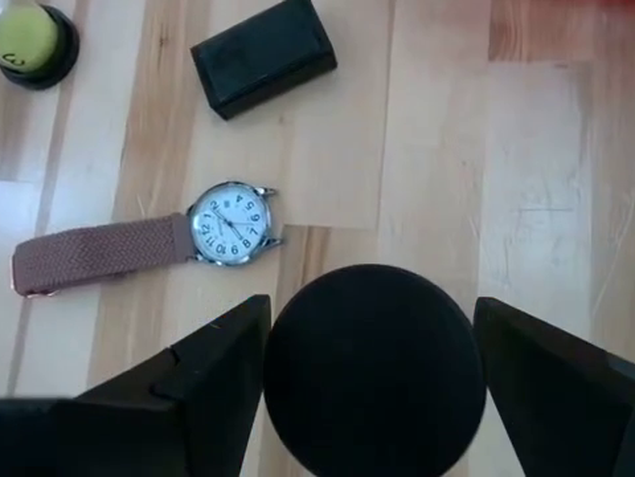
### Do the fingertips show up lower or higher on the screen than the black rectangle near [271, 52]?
The fingertips are lower in the shot.

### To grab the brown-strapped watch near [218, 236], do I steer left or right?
Left, judging by the image.

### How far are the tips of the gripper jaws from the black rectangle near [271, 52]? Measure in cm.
Close to 14.0 cm.

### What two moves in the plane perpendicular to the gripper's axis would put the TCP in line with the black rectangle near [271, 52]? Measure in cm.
It's 3.9 cm to the left and 6.8 cm up in the gripper's frame.

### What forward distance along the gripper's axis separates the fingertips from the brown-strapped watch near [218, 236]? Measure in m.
The brown-strapped watch near [218, 236]: 0.086 m.

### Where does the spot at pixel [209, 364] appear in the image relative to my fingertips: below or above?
The spot at pixel [209, 364] appears below the fingertips in the image.

